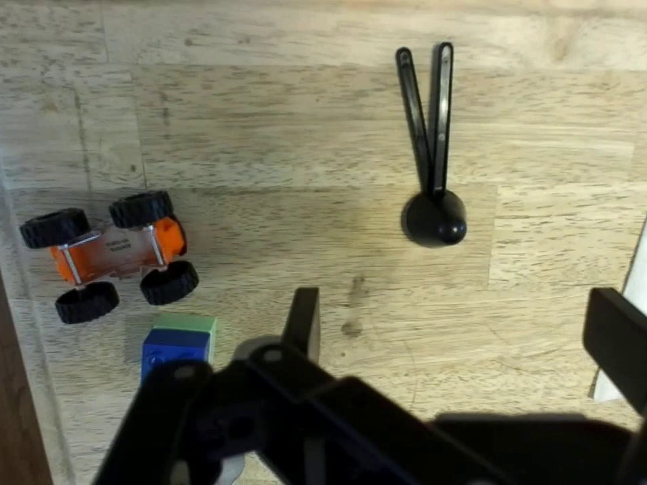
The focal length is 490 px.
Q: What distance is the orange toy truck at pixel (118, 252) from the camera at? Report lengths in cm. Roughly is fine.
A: Its depth is about 26 centimetres.
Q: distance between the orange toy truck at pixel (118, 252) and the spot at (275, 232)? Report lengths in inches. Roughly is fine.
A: 3 inches
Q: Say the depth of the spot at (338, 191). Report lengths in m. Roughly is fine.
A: It's 0.28 metres away.
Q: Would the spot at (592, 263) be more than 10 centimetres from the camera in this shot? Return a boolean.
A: True
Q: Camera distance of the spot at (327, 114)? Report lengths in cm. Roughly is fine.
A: Around 27 centimetres.
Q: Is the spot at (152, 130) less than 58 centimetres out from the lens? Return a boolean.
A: True
